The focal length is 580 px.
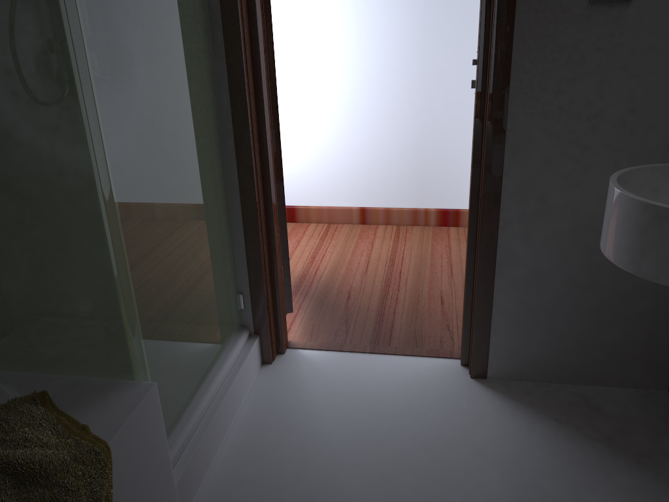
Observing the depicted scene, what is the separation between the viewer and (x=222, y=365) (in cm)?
195

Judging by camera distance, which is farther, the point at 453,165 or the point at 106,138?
the point at 453,165

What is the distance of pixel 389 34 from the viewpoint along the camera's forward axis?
3193mm

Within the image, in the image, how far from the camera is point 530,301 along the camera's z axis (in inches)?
77.0

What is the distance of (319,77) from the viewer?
3346 millimetres

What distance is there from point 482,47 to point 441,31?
1.52 meters

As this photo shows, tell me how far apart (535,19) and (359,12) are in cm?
174

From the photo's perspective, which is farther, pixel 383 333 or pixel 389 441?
pixel 383 333

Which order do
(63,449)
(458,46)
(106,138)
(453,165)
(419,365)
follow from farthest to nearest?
(453,165)
(458,46)
(419,365)
(106,138)
(63,449)

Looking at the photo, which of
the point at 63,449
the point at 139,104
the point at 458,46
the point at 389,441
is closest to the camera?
the point at 63,449

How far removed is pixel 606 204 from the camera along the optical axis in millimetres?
1361

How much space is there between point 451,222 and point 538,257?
1.64m

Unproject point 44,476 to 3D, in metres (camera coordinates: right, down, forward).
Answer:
(-0.53, 0.41, 1.06)

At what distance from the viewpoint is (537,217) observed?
184 centimetres

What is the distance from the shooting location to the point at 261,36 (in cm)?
187

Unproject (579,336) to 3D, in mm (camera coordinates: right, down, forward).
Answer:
(835, 293, 1977)

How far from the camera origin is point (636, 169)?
1.44 m

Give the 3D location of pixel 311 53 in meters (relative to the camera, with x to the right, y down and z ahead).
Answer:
(-0.13, -1.13, 3.30)

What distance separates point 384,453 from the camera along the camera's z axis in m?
1.77

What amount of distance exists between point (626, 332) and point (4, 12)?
6.40 feet

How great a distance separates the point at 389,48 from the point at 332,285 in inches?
54.6

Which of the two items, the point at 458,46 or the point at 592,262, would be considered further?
the point at 458,46

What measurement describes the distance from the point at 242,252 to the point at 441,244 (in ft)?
5.01
